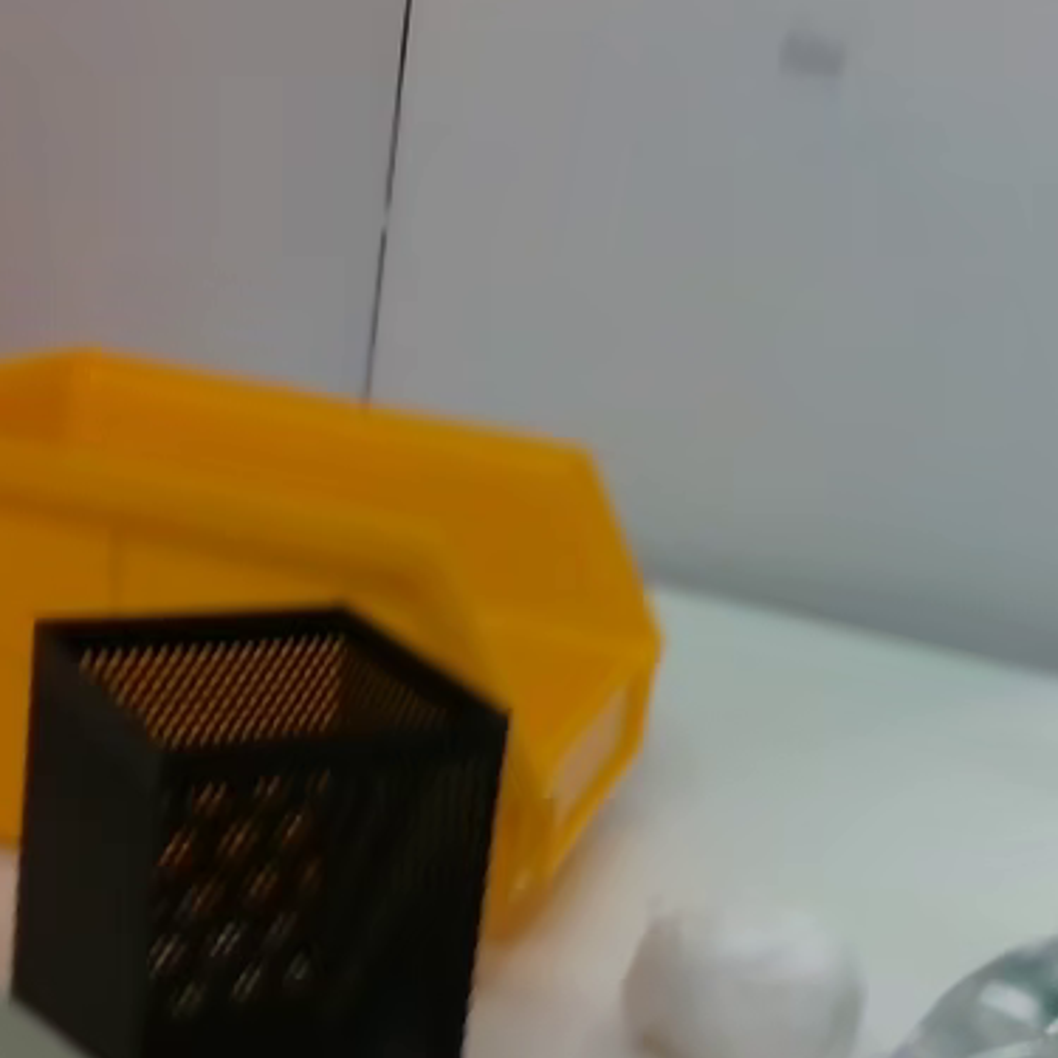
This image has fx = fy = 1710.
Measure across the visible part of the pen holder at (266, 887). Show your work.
Actual size ≈ 9.6 cm
Edge pixels: (14, 913), (475, 946)
Apparent size = sqrt((475 - 14)^2 + (946 - 913)^2) = 462 px
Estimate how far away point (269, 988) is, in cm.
32.4
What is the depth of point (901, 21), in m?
0.80
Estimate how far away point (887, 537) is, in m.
0.86
